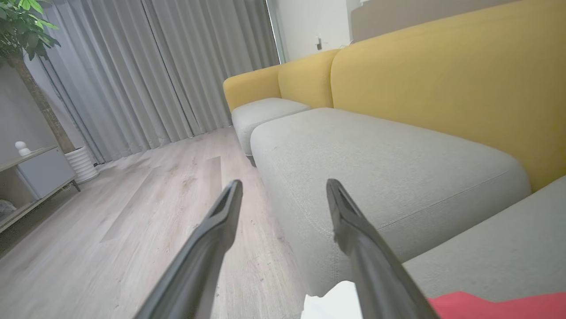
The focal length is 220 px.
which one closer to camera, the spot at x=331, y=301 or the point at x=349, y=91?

spot at x=331, y=301

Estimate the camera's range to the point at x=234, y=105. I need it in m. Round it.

2.5

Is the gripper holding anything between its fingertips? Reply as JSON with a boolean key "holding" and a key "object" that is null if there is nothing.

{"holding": false, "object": null}

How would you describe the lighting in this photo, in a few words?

Bright, soft and even

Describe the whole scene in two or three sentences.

A dark two-fingered gripper points into a room with a pale wood-look floor. A sofa with grey seats and a yellow back runs along the right, and long grey curtains hang across the far side. On the left are a leafy plant in a white pot and part of a low cabinet, while some red and white material shows at the bottom edge.

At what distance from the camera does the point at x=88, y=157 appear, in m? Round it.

2.4

